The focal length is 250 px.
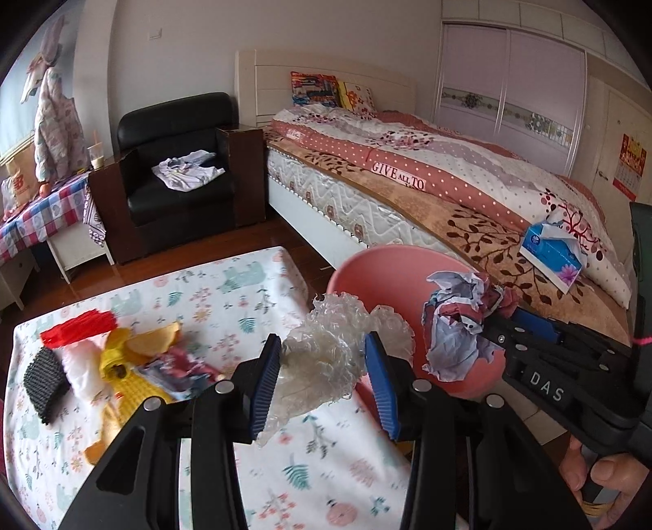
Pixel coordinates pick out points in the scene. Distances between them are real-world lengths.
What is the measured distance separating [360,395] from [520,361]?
0.518ft

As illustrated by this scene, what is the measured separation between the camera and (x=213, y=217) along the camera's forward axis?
3.876ft

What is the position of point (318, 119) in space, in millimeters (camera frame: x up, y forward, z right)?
(800, 1099, -33)

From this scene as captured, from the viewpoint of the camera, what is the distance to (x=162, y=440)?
50 millimetres

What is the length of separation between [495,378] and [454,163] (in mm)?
549

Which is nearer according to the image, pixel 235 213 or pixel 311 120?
pixel 311 120

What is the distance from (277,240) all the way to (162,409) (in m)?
1.243

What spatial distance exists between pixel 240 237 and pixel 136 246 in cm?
58.3

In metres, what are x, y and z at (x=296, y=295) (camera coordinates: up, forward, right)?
(-0.021, 0.294, -0.033)

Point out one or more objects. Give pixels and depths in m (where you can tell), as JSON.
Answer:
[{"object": "crumpled clear plastic wrapper", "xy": [326, 359]}, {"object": "crumpled maroon-and-white paper wad", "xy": [457, 322], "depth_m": 0.148}, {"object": "round pink plastic bowl", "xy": [391, 269], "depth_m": 0.342}, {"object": "floral-print tablecloth", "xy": [228, 298], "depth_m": 0.291}]

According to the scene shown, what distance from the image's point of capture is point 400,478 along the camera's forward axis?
5.59 inches

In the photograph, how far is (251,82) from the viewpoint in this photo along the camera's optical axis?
1.293 m

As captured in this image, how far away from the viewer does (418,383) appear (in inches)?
2.97

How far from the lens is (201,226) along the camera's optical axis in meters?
1.168

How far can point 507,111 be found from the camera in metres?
1.609

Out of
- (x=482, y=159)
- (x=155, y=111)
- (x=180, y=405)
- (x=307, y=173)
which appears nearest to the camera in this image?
(x=180, y=405)

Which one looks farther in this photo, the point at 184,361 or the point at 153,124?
the point at 153,124

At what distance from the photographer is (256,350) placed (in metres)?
0.241
